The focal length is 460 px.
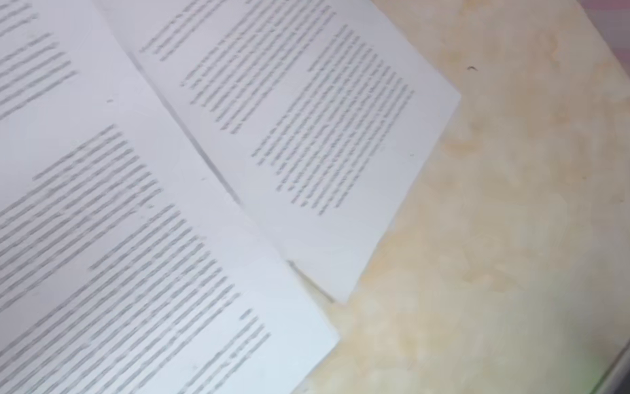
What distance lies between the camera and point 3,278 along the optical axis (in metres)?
0.20

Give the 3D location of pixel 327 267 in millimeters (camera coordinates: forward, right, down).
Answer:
(303, 5, 43)

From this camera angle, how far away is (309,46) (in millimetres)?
351

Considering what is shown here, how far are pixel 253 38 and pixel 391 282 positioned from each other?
18.3 centimetres

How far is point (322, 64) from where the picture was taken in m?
0.35

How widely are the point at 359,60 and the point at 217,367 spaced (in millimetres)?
239

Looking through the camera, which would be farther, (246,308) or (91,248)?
(246,308)

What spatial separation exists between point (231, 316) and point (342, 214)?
0.346 feet

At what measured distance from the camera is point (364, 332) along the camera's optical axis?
0.30m

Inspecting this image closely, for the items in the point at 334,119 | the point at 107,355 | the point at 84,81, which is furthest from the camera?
the point at 334,119

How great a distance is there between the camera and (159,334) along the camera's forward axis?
232 mm

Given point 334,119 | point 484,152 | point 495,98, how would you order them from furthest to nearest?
point 495,98
point 484,152
point 334,119

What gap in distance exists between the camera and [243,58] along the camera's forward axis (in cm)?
31.9

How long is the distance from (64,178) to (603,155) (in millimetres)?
454

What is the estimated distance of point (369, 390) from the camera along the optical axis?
294 millimetres

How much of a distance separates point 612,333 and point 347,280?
231 millimetres

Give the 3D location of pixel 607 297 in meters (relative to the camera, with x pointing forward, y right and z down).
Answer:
(0.429, 0.215, 0.075)

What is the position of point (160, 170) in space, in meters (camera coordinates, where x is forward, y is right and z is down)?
(0.257, -0.091, -0.015)

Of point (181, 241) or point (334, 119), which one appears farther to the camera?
point (334, 119)

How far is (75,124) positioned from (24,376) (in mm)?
130

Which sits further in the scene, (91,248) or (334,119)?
(334,119)

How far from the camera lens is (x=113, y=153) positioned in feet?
0.80

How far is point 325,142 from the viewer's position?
33.2 cm
